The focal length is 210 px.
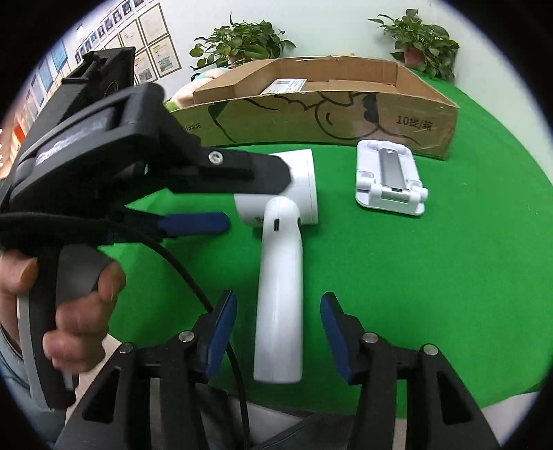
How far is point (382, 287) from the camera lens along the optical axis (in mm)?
130

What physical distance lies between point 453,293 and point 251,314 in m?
0.15

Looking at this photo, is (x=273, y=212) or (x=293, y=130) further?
(x=293, y=130)

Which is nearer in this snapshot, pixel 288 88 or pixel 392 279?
pixel 392 279

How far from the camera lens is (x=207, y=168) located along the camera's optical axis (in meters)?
0.07

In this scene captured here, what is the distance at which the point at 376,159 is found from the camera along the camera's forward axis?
0.18 metres

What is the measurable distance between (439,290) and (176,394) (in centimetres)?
16.5

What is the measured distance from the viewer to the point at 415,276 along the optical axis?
5.08 inches

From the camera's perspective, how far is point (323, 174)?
0.20 meters

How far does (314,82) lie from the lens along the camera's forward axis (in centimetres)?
42.0

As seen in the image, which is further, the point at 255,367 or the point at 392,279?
the point at 392,279

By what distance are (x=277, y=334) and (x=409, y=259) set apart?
0.11 m

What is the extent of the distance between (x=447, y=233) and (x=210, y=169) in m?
0.19

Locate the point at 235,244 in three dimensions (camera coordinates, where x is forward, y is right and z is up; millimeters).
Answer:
(173, -35, -4)

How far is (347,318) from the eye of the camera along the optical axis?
88 millimetres

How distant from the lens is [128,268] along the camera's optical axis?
0.18 meters

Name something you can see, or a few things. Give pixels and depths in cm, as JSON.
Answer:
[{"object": "green desk", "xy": [432, 277], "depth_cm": 12.5}, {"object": "white hair dryer", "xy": [280, 277], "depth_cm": 11.3}, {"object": "printed label", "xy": [283, 85], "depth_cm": 29.7}, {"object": "cardboard box", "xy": [346, 114], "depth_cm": 19.7}, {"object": "pink plush toy", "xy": [191, 87], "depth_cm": 24.0}, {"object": "white folding phone stand", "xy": [389, 177], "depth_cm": 15.8}]

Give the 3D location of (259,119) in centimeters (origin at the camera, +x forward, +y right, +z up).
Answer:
(22.7, -2.3, 14.6)
